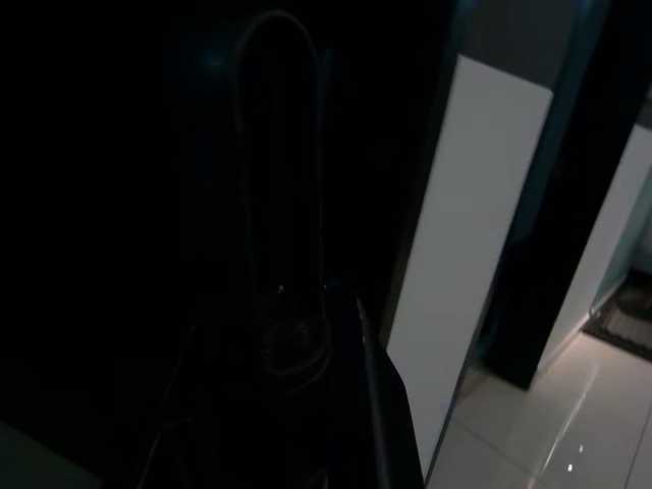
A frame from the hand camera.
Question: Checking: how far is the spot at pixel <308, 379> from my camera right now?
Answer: 6.8 cm

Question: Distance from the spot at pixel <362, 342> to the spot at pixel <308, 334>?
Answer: 0.9 cm

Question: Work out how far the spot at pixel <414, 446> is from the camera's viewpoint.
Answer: 6.2 cm

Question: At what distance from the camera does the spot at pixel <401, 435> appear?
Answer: 6.1 cm

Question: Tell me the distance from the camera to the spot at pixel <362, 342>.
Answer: 7.2 cm

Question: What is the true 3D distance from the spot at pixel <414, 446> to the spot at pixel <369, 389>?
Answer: 1.0 cm

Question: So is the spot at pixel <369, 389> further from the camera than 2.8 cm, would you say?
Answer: yes

